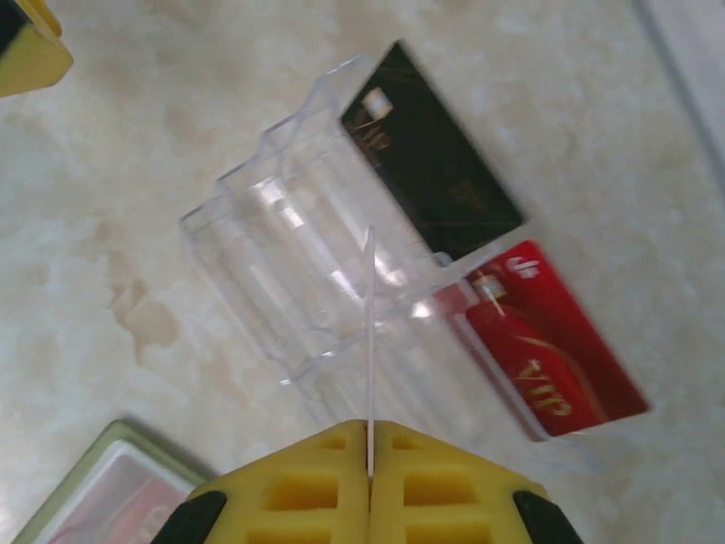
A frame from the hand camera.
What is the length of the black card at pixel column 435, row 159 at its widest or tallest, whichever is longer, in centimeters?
Approx. 8.5 centimeters.
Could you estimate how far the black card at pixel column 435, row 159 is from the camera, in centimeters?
Approx. 18.2 centimeters.
